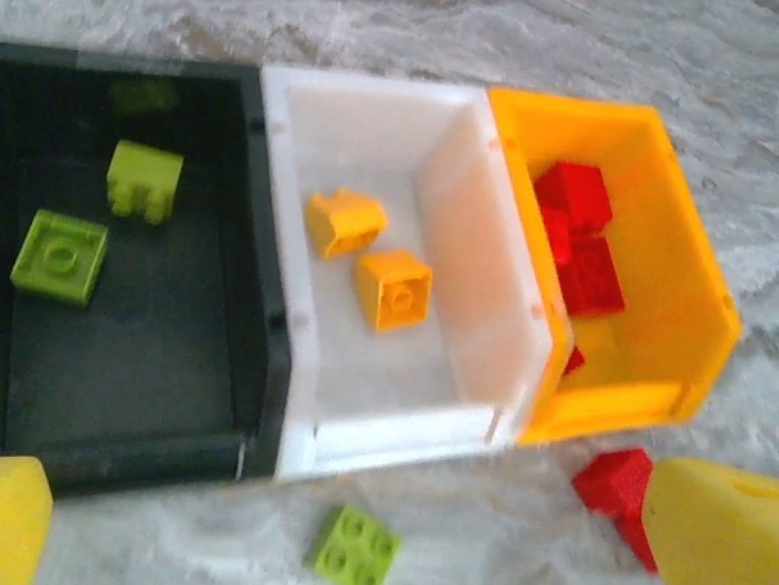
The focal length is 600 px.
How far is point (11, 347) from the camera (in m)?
0.268
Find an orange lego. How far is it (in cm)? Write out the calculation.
Pixel: (393, 280)
Edge pixels: (391, 253), (399, 325)
Apparent span = sqrt((399 - 391)**2 + (325 - 253)**2) = 72 px
Physical span ~ 4.0 cm
Distance = focal length * physical span / apparent span = 600 * 4.0 / 72 = 33.3 cm
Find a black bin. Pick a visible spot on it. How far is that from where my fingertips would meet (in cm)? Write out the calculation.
Where the fingertips would meet: pixel (345, 492), depth ~ 9.3 cm
Black bin: pixel (155, 384), depth ~ 28.2 cm
Ahead = object depth - fingertip depth = 28.2 - 9.3 = 18.9 cm
Right of the fingertips ~ -8.7 cm
Down from the fingertips ~ 2.0 cm
Straight-line distance = sqrt(ahead**2 + right**2 + down**2) = sqrt(18.9**2 + (-8.7)**2 + 2.0**2) = 20.9 cm
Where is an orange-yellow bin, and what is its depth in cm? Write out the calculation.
Pixel: (657, 356)
Edge pixels: (604, 103), (635, 427)
Apparent span = sqrt((635 - 604)**2 + (427 - 103)**2) = 325 px
Physical span ~ 18.2 cm
Distance = focal length * physical span / apparent span = 600 * 18.2 / 325 = 33.6 cm
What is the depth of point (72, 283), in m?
0.270
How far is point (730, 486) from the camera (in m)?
0.077
